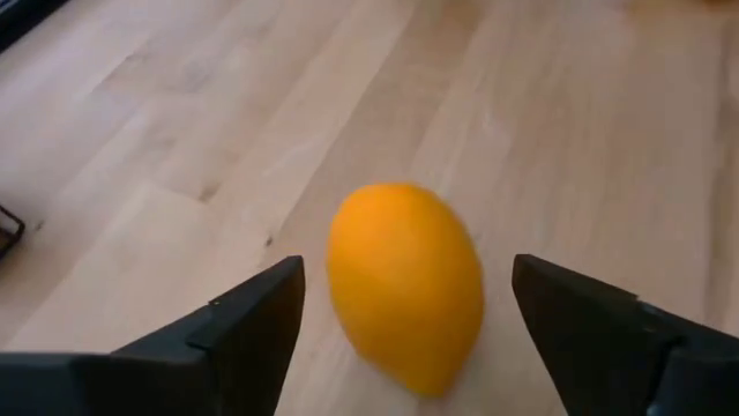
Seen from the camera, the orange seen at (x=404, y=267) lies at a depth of 0.12m.
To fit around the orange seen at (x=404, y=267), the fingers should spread 0.05m.
